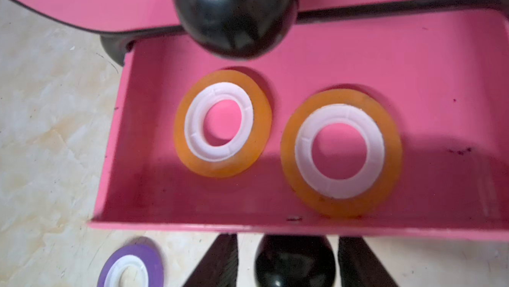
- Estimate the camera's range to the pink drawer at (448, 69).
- Around 0.115 m
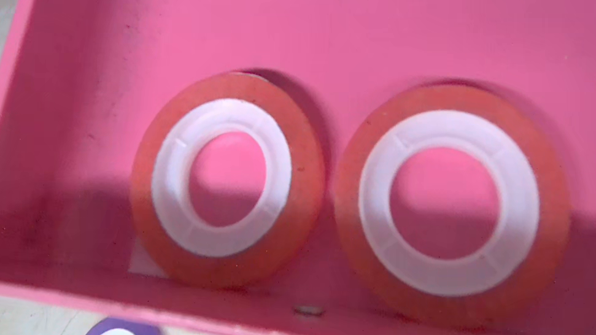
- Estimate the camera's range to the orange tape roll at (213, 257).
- Around 0.107 m
